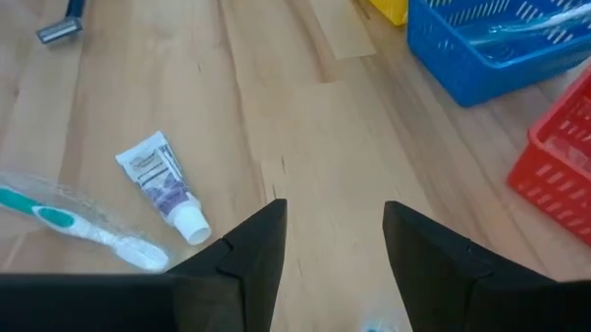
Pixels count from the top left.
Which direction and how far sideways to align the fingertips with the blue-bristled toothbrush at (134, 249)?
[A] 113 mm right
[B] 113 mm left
B

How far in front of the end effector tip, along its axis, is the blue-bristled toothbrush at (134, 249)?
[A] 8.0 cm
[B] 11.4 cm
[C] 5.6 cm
C

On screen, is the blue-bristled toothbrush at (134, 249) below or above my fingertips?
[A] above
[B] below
B

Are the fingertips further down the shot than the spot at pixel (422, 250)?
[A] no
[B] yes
A

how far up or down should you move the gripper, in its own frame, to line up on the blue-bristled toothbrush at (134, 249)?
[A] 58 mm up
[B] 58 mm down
B

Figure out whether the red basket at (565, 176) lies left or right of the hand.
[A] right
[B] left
A

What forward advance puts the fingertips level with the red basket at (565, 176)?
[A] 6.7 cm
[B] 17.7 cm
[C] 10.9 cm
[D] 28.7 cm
A

